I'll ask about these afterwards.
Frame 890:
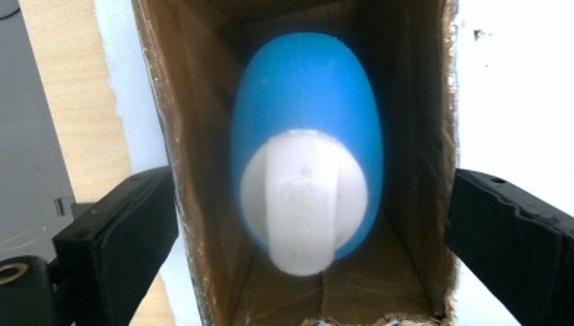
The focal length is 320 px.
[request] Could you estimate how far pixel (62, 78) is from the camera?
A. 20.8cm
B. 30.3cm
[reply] B.
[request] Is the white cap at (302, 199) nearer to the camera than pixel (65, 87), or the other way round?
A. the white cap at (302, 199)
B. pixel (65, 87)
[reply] A.
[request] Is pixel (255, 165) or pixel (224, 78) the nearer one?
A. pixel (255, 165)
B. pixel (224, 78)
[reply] A.
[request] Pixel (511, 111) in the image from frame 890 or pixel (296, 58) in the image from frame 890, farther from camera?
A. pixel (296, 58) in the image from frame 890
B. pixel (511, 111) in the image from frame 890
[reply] B.
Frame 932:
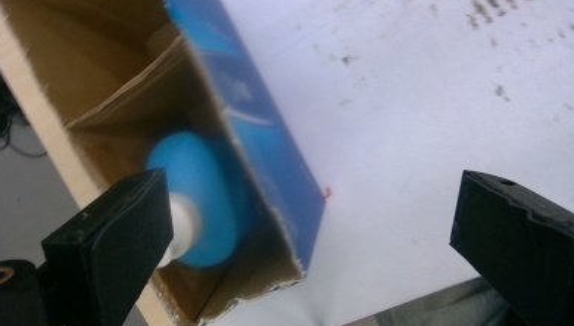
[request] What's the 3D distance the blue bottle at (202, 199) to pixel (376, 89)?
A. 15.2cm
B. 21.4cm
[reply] B.
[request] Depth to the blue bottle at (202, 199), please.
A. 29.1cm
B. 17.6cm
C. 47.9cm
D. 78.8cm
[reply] B.
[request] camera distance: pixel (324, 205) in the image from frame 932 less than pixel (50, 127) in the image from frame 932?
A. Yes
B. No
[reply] A.
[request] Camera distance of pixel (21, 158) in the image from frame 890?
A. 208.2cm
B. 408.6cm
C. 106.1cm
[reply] C.
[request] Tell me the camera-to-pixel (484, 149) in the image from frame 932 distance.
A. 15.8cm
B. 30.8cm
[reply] B.
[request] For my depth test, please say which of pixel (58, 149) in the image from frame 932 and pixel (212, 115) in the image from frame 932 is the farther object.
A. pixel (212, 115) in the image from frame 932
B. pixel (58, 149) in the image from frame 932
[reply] B.
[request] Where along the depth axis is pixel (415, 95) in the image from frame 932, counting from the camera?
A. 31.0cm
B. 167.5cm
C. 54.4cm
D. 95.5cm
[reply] A.
